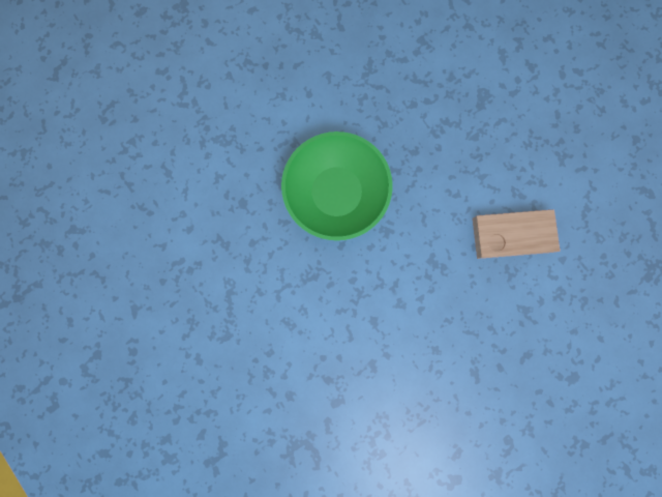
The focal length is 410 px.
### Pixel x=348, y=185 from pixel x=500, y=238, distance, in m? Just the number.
0.164

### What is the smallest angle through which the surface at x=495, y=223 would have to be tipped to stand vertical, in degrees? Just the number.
90

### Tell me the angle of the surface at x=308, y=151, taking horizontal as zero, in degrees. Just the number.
50

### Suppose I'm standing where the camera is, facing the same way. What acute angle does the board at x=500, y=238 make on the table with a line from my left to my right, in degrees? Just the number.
5

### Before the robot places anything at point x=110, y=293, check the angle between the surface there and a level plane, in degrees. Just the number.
0

